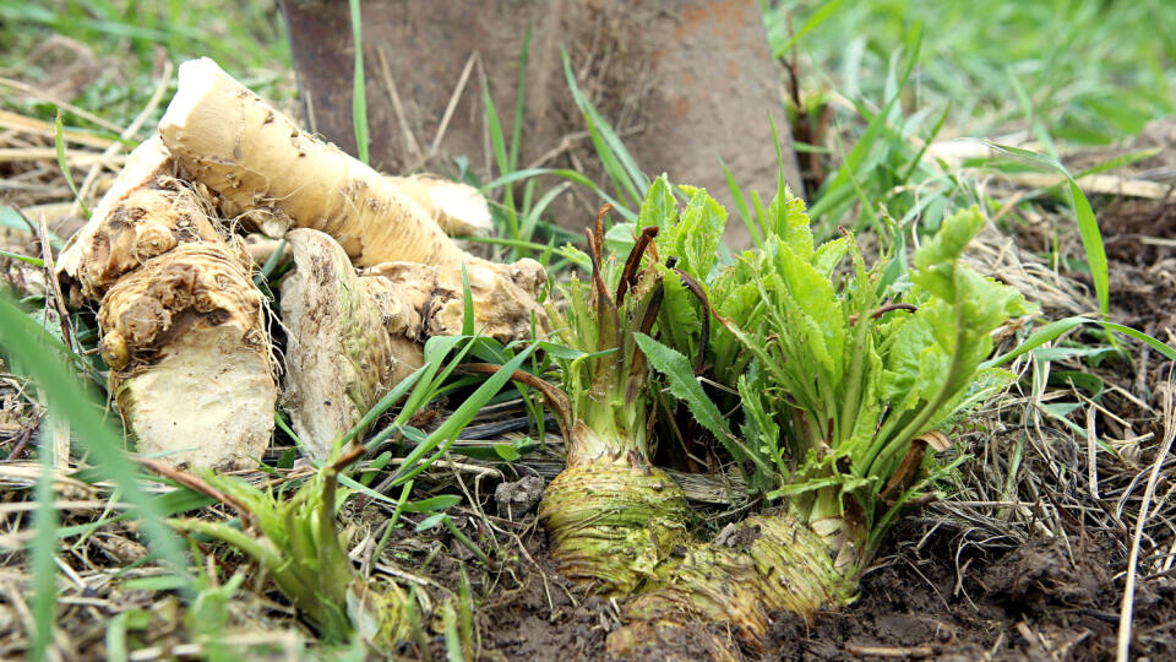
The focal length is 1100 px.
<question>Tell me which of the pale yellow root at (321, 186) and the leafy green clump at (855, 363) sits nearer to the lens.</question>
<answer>The leafy green clump.</answer>
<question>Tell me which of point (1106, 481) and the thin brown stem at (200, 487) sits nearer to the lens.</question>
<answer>The thin brown stem at (200, 487).</answer>
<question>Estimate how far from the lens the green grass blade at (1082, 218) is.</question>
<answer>21.7 in.</answer>
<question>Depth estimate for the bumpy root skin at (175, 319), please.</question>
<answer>18.3 in.</answer>
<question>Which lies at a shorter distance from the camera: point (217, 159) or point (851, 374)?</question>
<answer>Point (851, 374).</answer>
